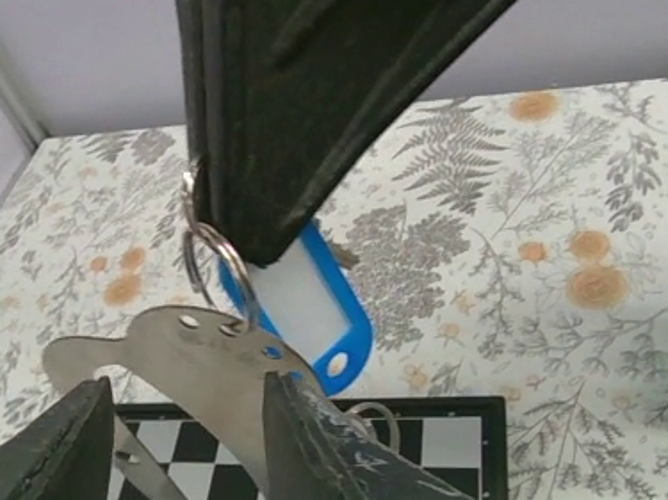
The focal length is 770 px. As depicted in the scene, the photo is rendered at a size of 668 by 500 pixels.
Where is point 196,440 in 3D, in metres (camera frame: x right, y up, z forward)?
(-0.101, -0.140, 0.547)

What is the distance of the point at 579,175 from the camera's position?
66.3 cm

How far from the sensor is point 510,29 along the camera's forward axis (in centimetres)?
73.3

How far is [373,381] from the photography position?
572mm

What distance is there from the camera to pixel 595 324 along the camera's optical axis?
56.3cm

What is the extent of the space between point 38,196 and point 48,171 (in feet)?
0.146

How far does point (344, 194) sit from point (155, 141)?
0.872 feet

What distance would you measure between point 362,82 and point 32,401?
0.589 m

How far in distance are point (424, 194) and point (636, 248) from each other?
174 millimetres

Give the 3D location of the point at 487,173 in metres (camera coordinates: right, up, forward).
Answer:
(0.126, 0.064, 0.692)

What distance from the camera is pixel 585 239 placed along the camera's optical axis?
61.8cm

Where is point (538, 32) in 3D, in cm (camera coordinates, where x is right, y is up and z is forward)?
(17.6, 19.1, 73.2)

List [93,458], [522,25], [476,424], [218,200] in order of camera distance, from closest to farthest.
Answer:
[93,458] < [218,200] < [476,424] < [522,25]

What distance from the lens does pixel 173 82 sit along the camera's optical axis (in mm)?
856

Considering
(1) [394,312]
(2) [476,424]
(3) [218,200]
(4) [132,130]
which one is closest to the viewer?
(3) [218,200]

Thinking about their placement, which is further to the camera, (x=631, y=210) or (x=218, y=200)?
(x=631, y=210)

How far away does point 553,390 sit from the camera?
536 mm

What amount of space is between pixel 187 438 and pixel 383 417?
0.143m

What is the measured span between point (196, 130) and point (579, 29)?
2.143 feet

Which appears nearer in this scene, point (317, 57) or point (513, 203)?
point (317, 57)

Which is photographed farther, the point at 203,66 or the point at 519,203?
the point at 519,203

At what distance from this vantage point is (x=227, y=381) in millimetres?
151

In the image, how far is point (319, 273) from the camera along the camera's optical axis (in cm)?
15.3
